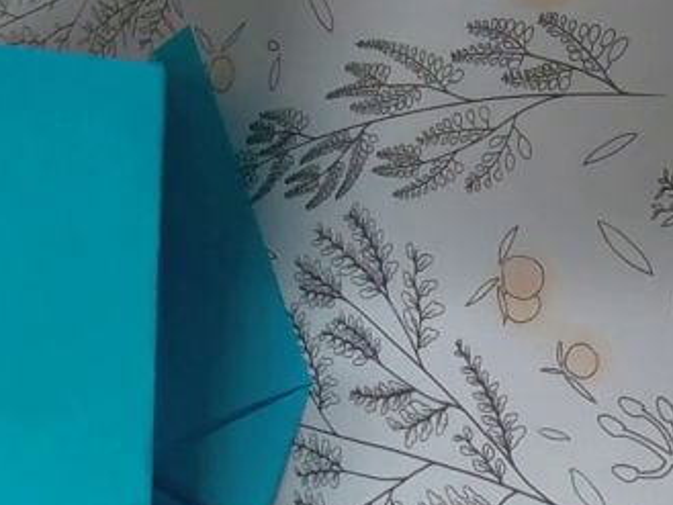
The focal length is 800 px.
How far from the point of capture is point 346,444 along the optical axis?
0.185m

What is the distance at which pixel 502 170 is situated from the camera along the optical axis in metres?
0.160

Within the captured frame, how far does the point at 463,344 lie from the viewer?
0.165 metres

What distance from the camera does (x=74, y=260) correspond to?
14.8 cm

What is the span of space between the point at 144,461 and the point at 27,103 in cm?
6.8

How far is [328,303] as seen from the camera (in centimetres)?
18.8

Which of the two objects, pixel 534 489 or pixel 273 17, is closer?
pixel 534 489

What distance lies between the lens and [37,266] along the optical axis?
0.489 feet

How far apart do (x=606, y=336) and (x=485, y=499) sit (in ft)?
0.143

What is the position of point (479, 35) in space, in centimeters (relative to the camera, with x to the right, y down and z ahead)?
(2.9, -4.4, 16.4)

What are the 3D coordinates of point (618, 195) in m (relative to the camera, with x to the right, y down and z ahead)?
(0.052, -0.011, 0.144)

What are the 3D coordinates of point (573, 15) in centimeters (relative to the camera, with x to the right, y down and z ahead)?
(4.5, -4.5, 15.1)

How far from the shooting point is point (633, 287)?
0.467ft

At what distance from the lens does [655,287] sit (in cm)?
13.9

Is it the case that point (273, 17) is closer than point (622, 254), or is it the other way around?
point (622, 254)

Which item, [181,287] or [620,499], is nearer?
[620,499]

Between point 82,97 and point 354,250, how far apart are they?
6.8 cm

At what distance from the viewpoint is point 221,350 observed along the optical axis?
0.638 feet

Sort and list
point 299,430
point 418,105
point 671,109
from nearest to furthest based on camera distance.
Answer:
point 671,109
point 418,105
point 299,430

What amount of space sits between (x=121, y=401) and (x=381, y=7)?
0.327ft

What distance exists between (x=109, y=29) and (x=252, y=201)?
77 mm

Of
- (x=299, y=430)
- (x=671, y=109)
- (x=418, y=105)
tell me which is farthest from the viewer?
(x=299, y=430)

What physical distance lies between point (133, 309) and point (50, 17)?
0.480 feet
